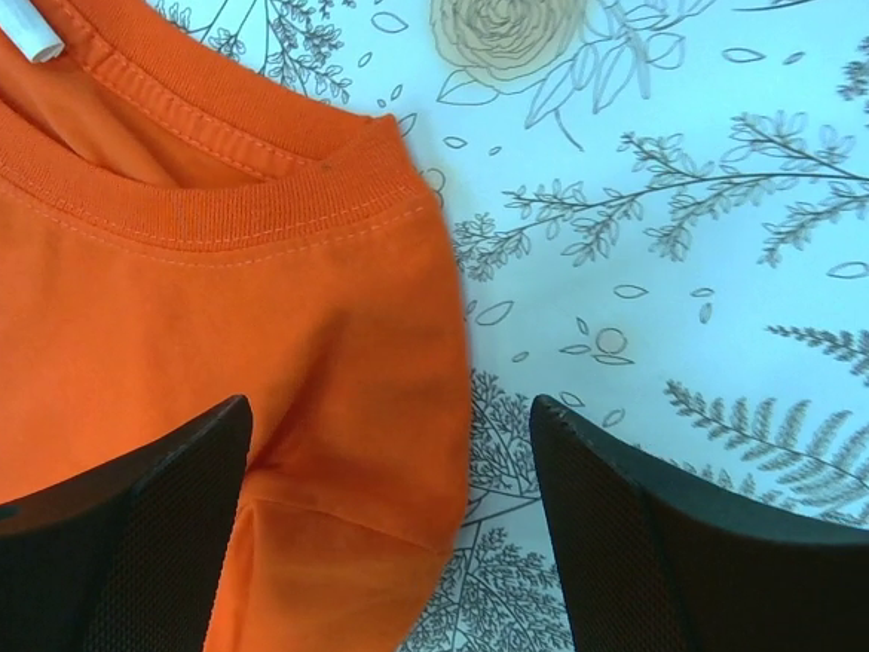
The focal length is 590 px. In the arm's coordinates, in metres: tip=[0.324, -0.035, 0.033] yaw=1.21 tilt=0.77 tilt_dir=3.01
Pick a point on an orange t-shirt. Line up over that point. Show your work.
Orange t-shirt: at (161, 233)
Spot straight below the gripper: (400, 395)
Error right in the image ≈ -0.069 m
Error up in the image ≈ 0.045 m
Image right, in the arm's axes = (cos(yaw), sin(yaw)) = (cos(1.21), sin(1.21)) = (0.353, 0.936)
Image up, in the arm's axes = (-sin(yaw), cos(yaw)) = (-0.936, 0.353)
Move = error right · image right + error up · image up = -0.069 · (0.353, 0.936) + 0.045 · (-0.936, 0.353) = (-0.066, -0.049) m
New position = tip + move = (0.324, -0.035) + (-0.066, -0.049) = (0.258, -0.084) m
Length of the move = √((-0.066)² + (-0.049)²) = 0.082 m
Lined up before moving (within 0.02 m)? 0.082 ≥ 0.02, so no
